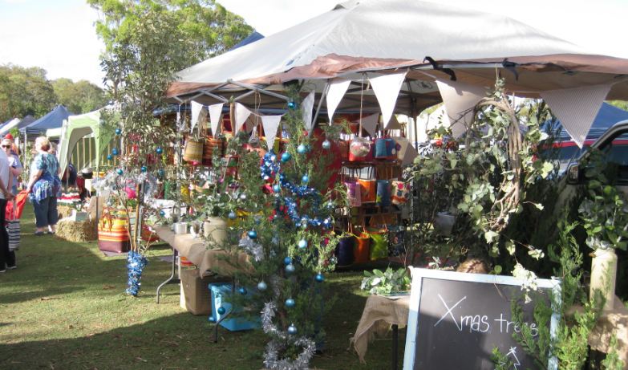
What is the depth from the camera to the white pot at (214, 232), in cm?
459.0
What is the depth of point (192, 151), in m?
6.348
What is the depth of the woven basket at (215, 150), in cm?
655.9
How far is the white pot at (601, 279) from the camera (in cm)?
289.5
